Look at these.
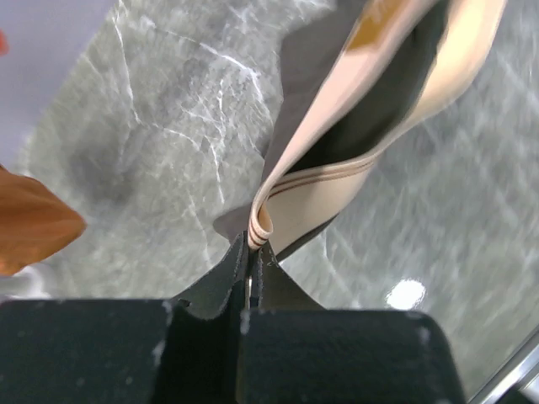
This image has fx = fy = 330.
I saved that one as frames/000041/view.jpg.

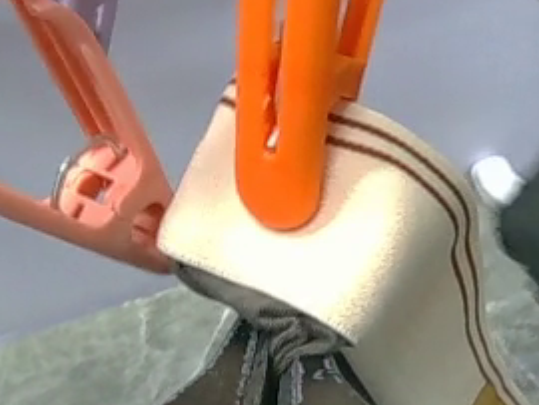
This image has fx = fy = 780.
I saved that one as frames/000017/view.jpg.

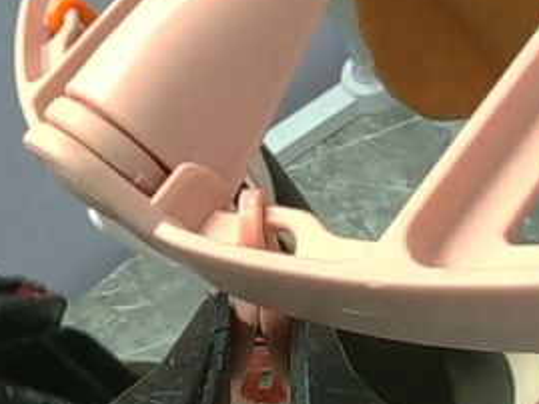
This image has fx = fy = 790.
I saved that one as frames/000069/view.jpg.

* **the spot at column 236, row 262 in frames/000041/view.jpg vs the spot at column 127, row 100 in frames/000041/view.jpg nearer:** the spot at column 236, row 262 in frames/000041/view.jpg
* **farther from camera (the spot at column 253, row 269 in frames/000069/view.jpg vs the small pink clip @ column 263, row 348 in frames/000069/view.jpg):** the small pink clip @ column 263, row 348 in frames/000069/view.jpg
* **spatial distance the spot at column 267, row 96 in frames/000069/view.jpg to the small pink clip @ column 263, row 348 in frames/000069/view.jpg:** 46 mm
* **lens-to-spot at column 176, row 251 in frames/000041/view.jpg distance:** 455 mm
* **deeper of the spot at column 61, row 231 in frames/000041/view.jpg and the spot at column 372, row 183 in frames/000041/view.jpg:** the spot at column 372, row 183 in frames/000041/view.jpg
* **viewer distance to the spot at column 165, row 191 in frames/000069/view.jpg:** 129 mm
